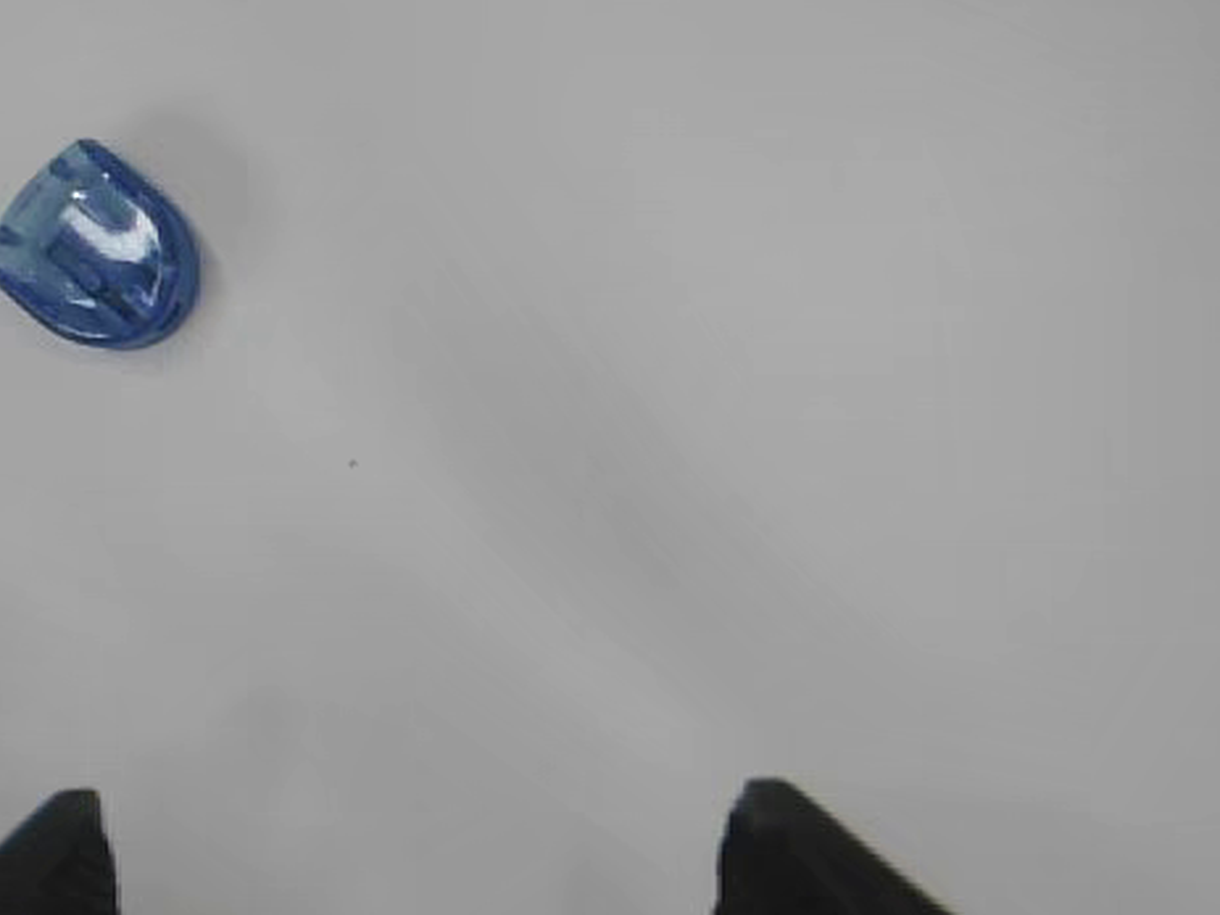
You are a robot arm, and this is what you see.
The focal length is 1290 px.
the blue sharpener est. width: 0.042 m
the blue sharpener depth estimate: 0.267 m
